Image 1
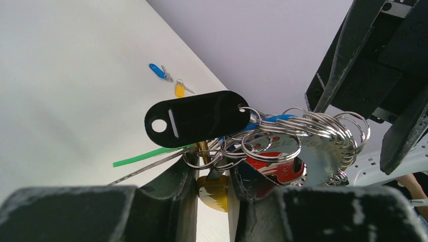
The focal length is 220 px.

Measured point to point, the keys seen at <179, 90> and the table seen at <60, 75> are 24.5 cm apart.
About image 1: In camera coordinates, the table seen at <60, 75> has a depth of 32.1 cm.
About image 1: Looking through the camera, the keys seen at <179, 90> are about 51.9 cm away.
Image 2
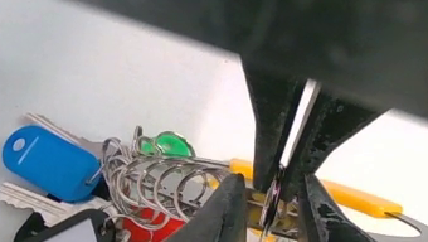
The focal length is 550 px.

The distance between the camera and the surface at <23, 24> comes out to 29.7 cm.
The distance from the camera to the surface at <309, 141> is 13.2 cm.
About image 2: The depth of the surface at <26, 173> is 22.7 cm.
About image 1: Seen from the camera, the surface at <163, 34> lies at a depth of 65.5 cm.
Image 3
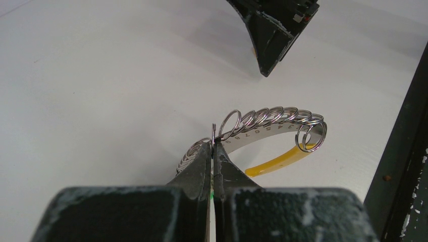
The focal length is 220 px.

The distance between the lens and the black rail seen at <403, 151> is 28.2 cm.
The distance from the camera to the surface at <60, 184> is 26.2 cm.
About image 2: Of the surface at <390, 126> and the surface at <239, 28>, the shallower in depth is the surface at <239, 28>.
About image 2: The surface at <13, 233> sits 22.5 cm from the camera.
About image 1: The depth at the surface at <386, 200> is 3.2 cm.
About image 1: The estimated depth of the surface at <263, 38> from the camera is 69.2 cm.
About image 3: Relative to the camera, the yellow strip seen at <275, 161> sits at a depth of 21.4 cm.
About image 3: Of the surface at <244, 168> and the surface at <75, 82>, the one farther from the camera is the surface at <75, 82>.
